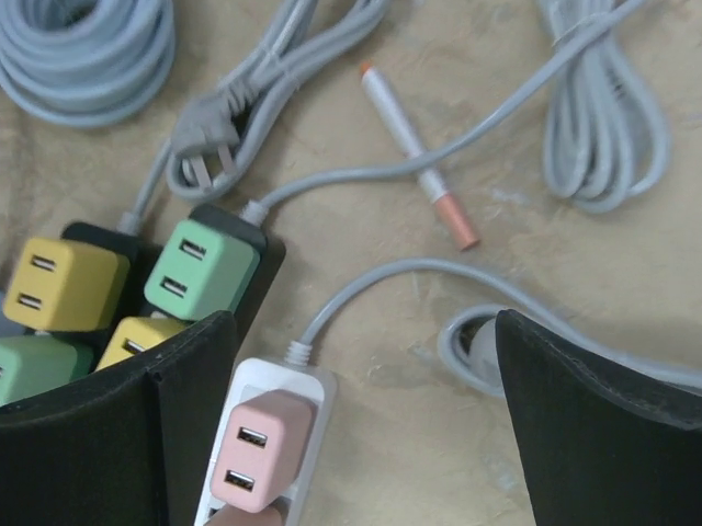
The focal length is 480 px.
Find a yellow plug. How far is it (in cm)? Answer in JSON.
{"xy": [68, 278], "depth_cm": 21.3}
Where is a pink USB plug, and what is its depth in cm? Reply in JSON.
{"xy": [262, 448], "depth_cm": 19.1}
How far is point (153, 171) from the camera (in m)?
0.277
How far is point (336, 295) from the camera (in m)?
0.269
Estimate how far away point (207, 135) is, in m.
0.242
